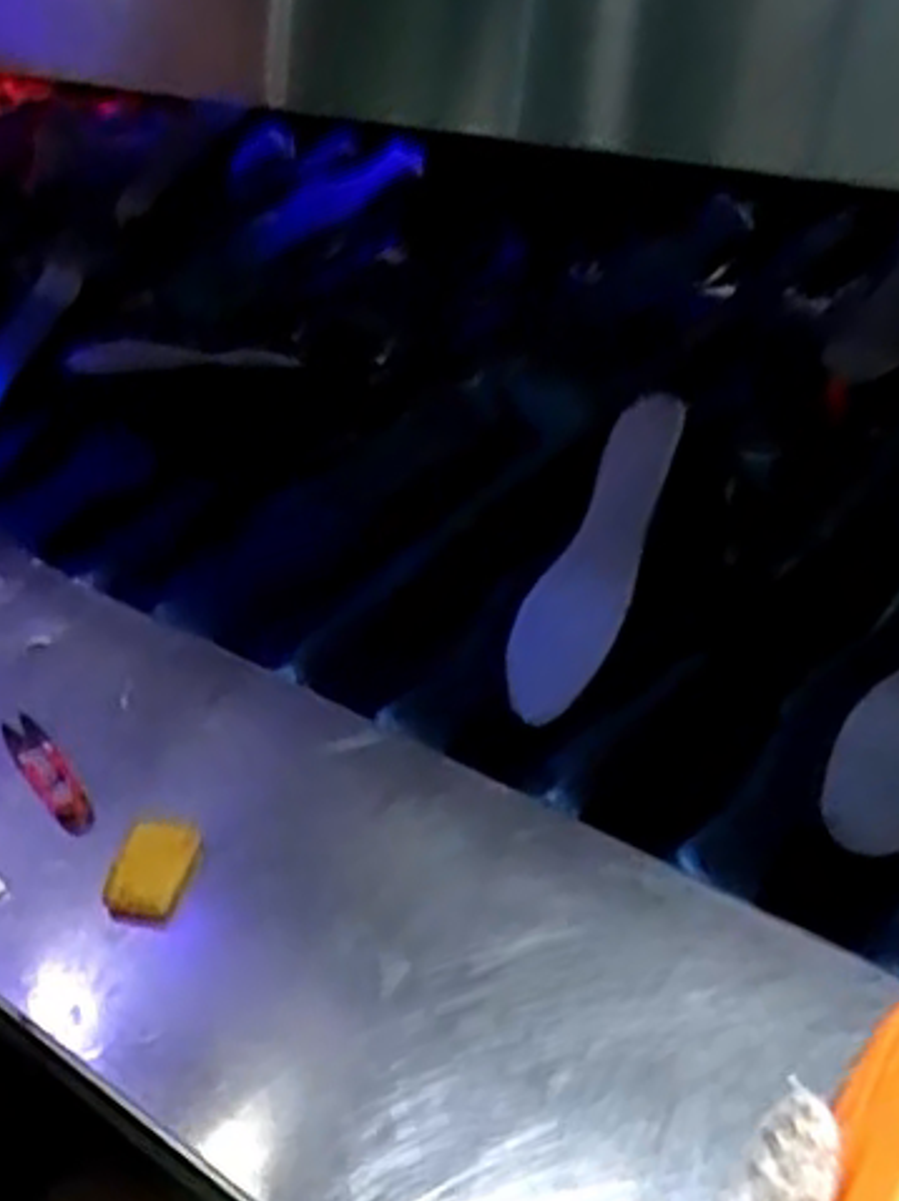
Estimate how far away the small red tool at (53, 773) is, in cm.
75.7
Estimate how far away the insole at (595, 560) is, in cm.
83.8
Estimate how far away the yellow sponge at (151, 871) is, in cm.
67.6
